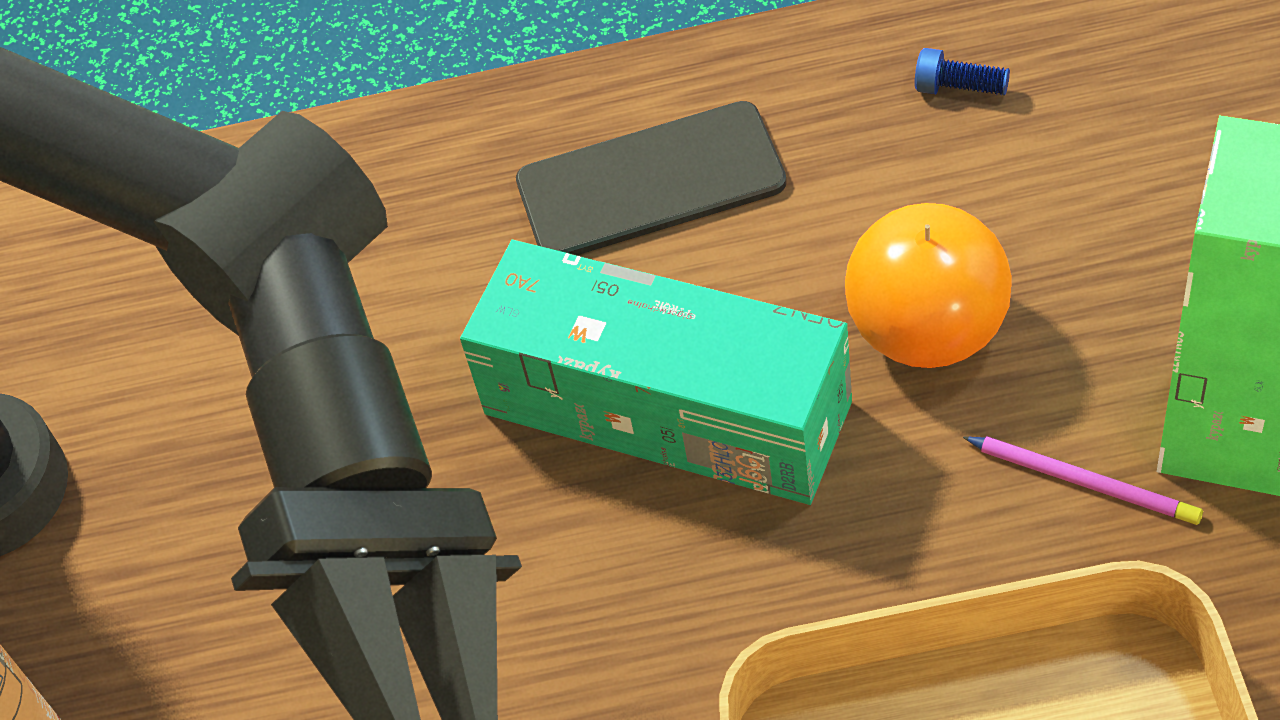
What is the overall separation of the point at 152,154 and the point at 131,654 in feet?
1.008

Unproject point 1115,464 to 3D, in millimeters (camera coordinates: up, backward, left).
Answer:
(-51, -1035, -234)

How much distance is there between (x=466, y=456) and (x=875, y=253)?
234 mm

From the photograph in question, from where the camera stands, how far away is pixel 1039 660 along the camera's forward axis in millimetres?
977

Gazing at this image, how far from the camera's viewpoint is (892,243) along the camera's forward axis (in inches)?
40.72

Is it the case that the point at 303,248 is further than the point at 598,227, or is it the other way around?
the point at 598,227

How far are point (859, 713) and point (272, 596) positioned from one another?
0.299m

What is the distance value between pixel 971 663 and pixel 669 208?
1.027ft

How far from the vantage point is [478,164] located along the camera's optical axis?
1194mm

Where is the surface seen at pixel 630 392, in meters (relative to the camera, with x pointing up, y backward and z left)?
(-0.016, -1.018, 0.005)

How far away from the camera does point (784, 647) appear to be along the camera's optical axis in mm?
959

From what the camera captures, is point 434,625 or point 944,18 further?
point 944,18

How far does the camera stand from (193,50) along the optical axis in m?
2.445

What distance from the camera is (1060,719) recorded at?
959 millimetres

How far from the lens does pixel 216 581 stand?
1058 millimetres

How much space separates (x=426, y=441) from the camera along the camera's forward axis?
109.1 centimetres

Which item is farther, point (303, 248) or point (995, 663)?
point (995, 663)
